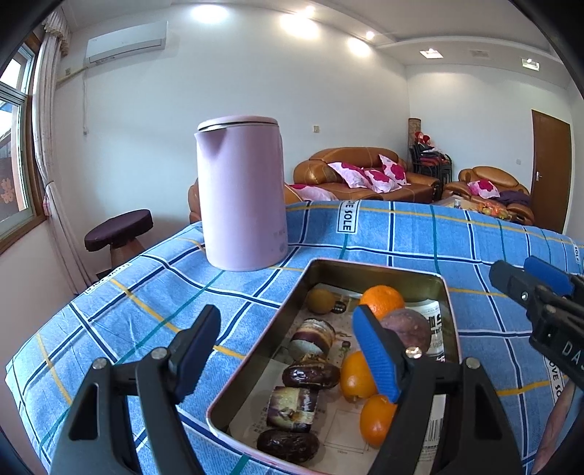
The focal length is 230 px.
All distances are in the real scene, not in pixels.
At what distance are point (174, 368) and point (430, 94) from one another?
4835 millimetres

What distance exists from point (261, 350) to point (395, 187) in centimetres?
260.3

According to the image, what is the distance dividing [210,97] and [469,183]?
349.2 cm

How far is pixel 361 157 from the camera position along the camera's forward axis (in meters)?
2.56

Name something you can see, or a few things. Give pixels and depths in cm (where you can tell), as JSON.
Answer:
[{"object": "tall pink kettle", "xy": [241, 193], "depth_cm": 27.7}, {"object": "pink metal tin", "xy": [365, 268], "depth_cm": 22.6}, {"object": "dark stool", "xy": [118, 230], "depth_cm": 121.0}, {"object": "purple round fruit", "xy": [408, 325]}, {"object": "yellow-brown fruit", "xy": [319, 300], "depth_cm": 22.0}]

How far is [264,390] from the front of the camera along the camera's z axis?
151 mm

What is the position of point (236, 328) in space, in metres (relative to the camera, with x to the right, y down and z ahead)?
(-0.050, 0.080, 0.216)

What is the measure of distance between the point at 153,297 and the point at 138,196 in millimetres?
1866

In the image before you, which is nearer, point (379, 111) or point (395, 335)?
point (395, 335)

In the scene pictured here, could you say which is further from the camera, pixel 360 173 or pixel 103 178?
pixel 360 173

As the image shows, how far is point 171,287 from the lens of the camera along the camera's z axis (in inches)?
10.63

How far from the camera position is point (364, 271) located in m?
0.23

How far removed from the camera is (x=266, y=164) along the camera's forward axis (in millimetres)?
279

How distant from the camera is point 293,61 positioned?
1.91 m

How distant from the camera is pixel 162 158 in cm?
164.3

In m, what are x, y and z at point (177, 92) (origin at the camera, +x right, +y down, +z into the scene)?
(-0.979, -1.431, 1.480)

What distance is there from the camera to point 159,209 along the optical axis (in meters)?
1.78

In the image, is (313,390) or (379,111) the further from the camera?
(379,111)
